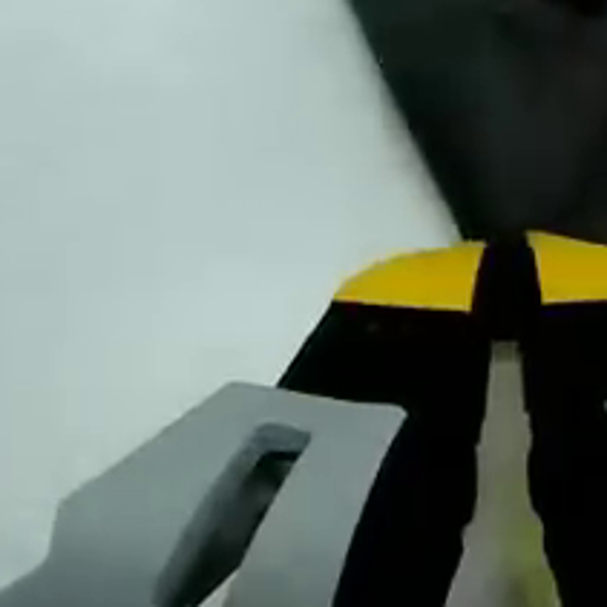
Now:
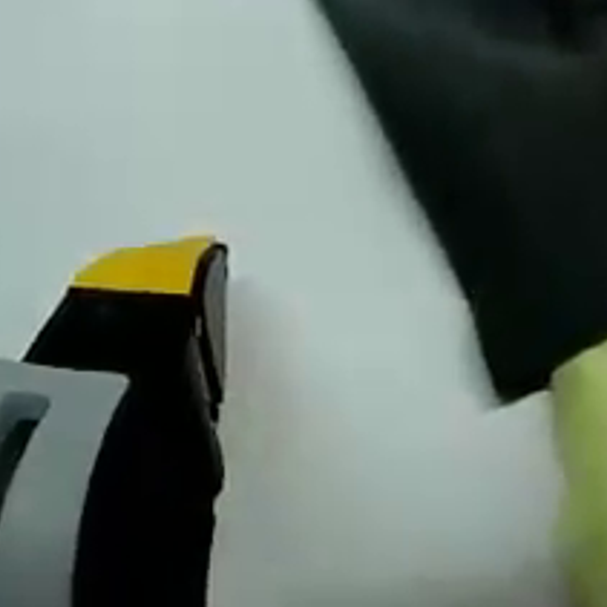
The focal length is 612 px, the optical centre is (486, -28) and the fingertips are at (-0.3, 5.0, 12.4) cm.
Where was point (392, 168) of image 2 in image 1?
[379, 107]
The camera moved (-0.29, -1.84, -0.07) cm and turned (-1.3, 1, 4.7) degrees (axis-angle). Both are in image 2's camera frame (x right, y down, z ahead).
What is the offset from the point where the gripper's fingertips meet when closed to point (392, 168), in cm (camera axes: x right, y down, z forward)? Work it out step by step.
In image 1: (379, 107)
Lens distortion: too large to triangulate
Depth ≈ 15.6 cm
Right of the camera ≈ -2.5 cm
Down from the camera ≈ 5.2 cm
Offset = (right, down, depth) − fingertips = (-2.5, 5.2, 15.6) − (-0.3, 5.0, 12.4) = (-2.2, 0.2, 3.2) cm
Between the fingers? no
